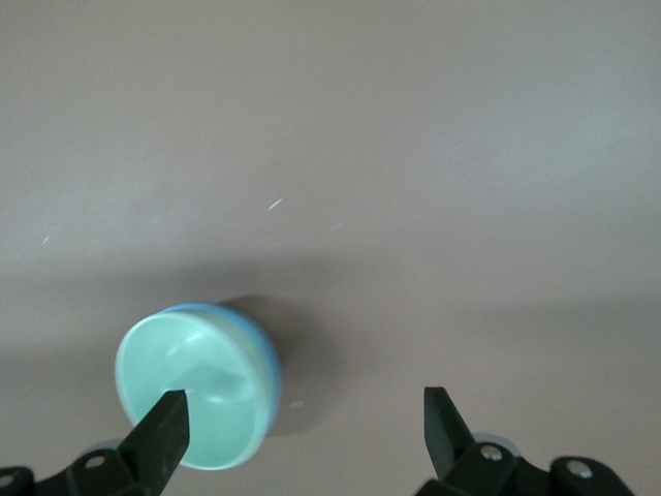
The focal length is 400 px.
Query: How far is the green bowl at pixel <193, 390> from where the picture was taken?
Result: 33.4 cm.
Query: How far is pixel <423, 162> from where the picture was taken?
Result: 32.9 cm.
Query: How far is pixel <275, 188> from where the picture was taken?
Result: 34.9 cm.
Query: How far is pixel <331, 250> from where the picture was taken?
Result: 34.8 cm.
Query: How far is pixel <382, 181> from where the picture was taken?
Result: 33.5 cm.
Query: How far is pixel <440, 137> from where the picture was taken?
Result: 32.5 cm.
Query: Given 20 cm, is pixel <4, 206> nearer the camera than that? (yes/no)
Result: No.
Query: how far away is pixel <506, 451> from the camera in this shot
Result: 10.4 cm.
